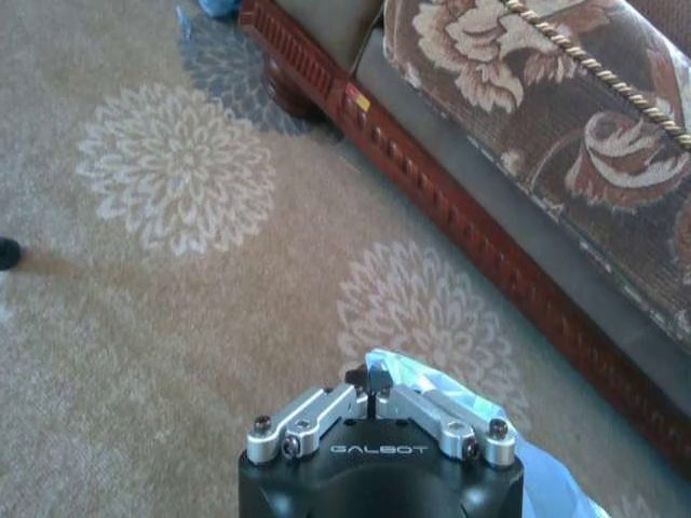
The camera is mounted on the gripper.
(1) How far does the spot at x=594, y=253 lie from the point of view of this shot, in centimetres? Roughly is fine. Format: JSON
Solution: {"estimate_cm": 56}
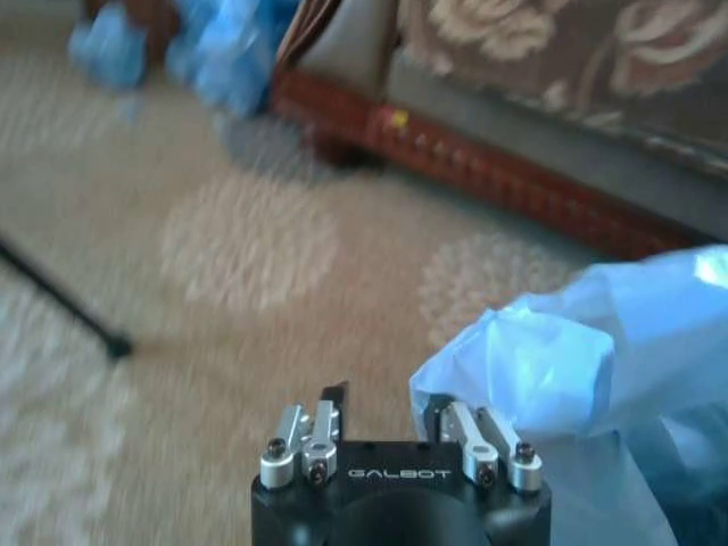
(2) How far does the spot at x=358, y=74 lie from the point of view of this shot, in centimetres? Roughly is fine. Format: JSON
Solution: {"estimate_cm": 78}
